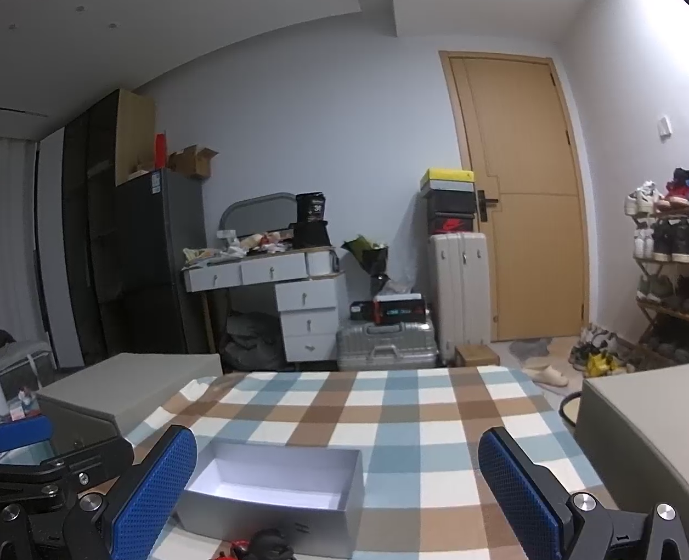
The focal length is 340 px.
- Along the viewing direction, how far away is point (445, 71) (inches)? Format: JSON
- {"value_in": 79.7}
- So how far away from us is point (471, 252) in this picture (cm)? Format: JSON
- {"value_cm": 163.8}
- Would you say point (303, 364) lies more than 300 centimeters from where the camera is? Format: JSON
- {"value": false}
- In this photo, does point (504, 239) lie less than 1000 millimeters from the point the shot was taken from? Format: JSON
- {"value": false}
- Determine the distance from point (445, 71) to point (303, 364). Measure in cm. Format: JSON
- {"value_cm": 223.3}
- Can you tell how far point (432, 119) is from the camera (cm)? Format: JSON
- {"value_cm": 207.8}
